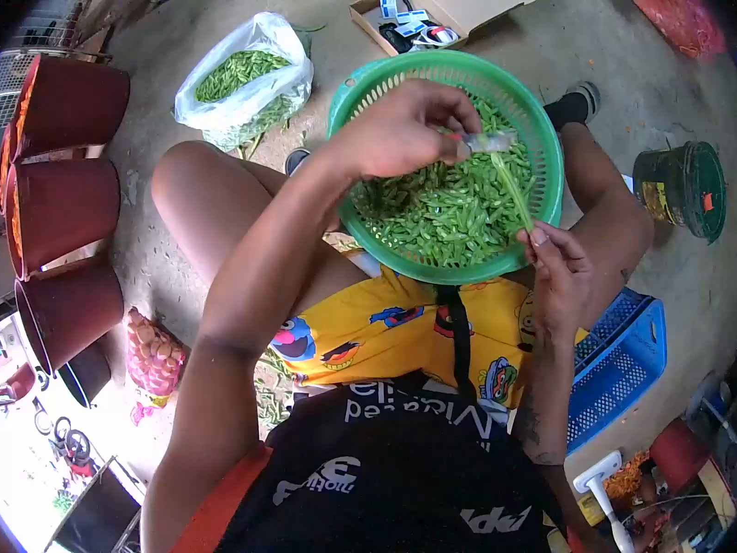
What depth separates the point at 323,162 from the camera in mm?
209

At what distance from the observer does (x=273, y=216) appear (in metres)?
0.232

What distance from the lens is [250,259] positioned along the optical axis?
0.241 meters

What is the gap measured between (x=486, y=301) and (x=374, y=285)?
0.564 ft

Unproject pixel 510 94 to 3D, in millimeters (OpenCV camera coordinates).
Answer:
(200, -257, 302)

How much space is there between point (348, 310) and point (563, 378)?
29.1 cm

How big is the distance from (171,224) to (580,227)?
58.6 centimetres

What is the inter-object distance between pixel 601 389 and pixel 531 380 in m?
0.738

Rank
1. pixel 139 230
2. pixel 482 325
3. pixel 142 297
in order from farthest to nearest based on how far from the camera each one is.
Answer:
pixel 142 297, pixel 139 230, pixel 482 325

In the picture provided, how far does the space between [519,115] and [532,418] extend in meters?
0.423

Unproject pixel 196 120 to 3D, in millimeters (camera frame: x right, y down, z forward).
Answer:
(-442, -402, 547)

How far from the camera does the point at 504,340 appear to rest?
1.190ft

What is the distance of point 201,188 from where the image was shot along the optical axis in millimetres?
287

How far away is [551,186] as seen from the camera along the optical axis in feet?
1.021

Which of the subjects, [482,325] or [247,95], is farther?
[247,95]

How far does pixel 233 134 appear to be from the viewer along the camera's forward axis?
0.624 m

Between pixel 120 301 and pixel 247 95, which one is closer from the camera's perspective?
pixel 247 95

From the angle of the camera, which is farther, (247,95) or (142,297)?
(142,297)

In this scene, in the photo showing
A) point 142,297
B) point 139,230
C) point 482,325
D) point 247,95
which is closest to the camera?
point 482,325

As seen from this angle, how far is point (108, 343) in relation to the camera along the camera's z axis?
1096 millimetres

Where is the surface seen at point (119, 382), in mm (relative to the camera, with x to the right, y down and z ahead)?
(-1604, 670, 1190)

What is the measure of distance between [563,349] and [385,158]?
0.884ft

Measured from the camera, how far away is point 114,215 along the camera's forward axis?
2.846 ft
